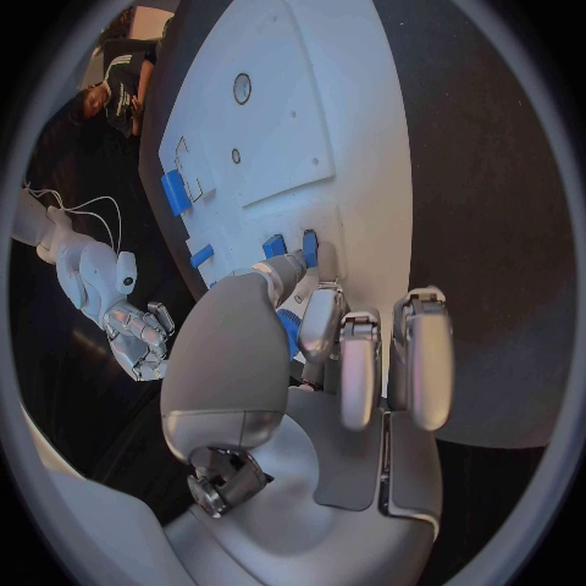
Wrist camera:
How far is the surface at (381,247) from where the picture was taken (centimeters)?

11.9 cm.

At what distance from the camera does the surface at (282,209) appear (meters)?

0.150 m.

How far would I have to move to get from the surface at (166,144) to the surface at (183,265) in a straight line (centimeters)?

35.6 cm.

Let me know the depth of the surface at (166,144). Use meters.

0.195 m.

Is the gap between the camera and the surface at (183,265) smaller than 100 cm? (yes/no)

Yes.

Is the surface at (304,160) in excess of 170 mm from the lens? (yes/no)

No.

